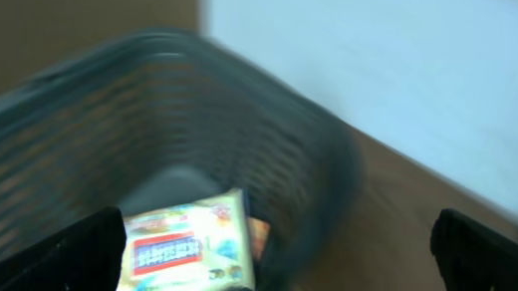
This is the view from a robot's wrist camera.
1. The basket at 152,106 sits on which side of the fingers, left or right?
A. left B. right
A
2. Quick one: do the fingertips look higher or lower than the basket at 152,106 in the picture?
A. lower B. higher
A
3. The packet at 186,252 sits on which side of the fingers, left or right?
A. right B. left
B
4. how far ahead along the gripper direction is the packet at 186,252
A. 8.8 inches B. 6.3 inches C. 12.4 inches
A
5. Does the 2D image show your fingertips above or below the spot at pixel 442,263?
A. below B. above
B
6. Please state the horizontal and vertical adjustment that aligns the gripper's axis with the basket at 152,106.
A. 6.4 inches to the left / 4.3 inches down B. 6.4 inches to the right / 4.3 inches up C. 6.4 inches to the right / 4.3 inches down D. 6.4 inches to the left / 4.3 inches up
A
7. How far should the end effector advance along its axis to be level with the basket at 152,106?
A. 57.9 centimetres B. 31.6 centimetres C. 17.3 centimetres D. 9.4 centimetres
B
